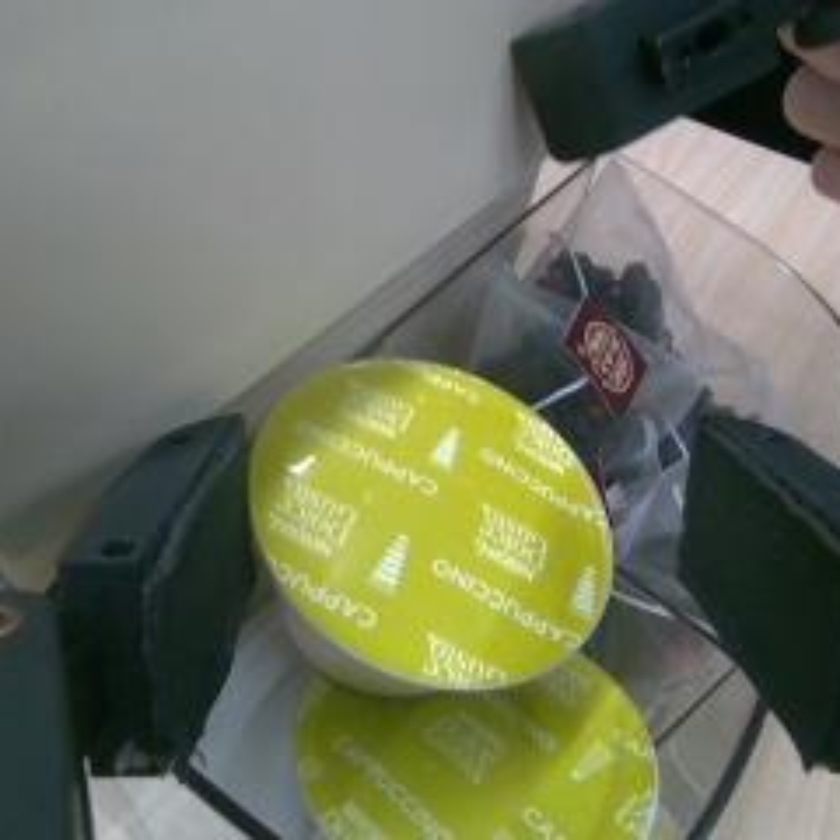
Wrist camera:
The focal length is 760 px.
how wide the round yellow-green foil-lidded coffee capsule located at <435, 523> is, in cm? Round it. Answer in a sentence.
From the image, the width of the round yellow-green foil-lidded coffee capsule located at <435, 523> is estimated at 4 cm.
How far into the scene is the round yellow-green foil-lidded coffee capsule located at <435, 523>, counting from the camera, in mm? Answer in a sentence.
Measured from the camera, the round yellow-green foil-lidded coffee capsule located at <435, 523> is 87 mm away.
